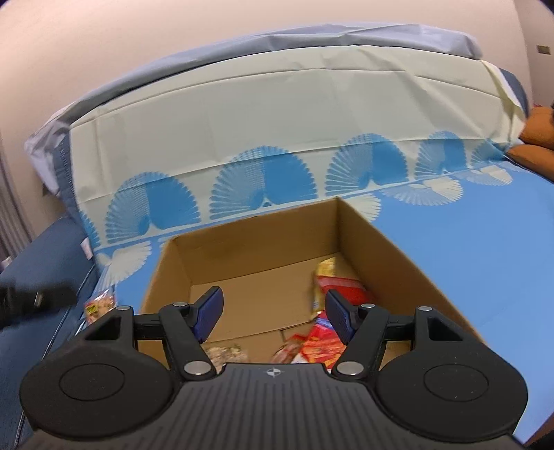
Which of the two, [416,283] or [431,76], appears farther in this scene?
[431,76]

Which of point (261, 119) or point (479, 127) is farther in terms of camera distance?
point (479, 127)

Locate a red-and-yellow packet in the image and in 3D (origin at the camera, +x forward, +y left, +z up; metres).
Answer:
[332, 280], at (0.330, -0.076, -0.063)

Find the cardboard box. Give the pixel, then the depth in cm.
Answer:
[381, 262], 28.9 cm

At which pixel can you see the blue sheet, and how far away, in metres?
(485, 242), 0.387 metres

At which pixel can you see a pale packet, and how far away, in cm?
(225, 353), 26.4 cm

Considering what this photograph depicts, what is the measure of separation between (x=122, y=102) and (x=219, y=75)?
266 mm

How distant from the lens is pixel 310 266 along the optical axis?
417 mm

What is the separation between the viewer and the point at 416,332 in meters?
0.069

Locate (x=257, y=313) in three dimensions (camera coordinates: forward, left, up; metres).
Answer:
(0.348, 0.025, -0.113)

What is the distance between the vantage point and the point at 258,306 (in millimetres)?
361

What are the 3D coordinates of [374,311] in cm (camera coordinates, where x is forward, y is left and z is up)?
(8.8, -3.7, -2.9)

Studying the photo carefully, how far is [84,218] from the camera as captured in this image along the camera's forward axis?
0.549 m

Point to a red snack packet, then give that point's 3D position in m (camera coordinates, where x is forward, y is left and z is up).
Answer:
(320,343), at (0.243, -0.046, -0.112)

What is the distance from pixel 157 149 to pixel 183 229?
21.1cm

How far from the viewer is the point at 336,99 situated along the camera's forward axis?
59.9 centimetres

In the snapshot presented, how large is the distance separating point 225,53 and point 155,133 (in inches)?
10.80

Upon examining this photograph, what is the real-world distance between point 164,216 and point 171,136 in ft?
0.658

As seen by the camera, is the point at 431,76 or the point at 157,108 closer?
the point at 157,108

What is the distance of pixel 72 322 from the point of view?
399mm

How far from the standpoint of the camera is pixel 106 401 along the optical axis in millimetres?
38

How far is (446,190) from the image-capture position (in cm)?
59.7
